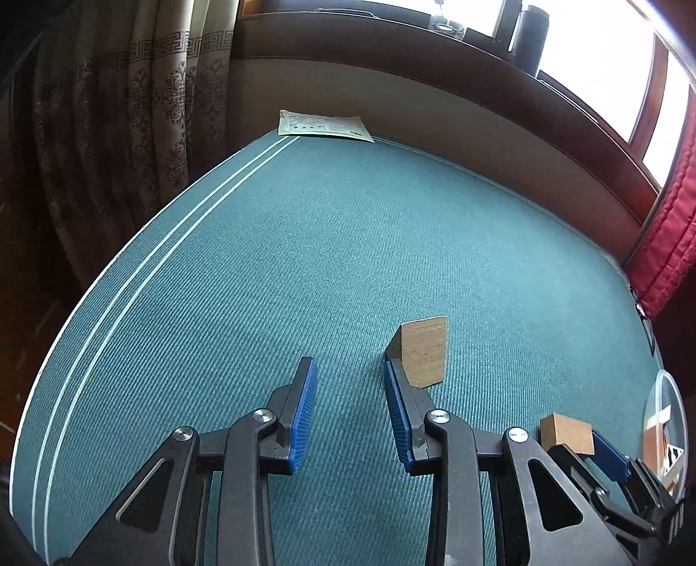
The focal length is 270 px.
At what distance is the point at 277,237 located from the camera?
19.5 centimetres

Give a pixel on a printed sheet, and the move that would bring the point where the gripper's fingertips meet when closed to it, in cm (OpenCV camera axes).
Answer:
(324,126), offset (-3.7, -30.2, 23.4)

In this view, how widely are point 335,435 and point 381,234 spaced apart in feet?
0.53

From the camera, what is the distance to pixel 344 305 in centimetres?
16.8

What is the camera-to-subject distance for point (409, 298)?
183 mm

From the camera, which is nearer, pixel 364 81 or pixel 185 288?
pixel 185 288

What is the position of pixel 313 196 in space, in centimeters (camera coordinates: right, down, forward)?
(-3.3, -9.3, 23.9)

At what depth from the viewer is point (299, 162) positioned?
0.28 m

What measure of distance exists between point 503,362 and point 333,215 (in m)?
0.18

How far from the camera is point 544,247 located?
294 mm

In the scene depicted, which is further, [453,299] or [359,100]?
[359,100]

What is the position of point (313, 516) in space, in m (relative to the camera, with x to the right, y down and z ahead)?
(-0.015, 0.099, 0.090)

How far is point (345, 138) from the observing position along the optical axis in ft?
1.19

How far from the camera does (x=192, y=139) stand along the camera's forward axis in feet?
1.48

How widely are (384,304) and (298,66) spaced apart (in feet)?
1.69

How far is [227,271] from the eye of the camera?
16.6 cm

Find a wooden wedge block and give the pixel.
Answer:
(424, 353)

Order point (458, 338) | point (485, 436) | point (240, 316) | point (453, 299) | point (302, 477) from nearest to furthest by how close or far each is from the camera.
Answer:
point (485, 436), point (302, 477), point (240, 316), point (458, 338), point (453, 299)

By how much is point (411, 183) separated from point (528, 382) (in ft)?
0.83
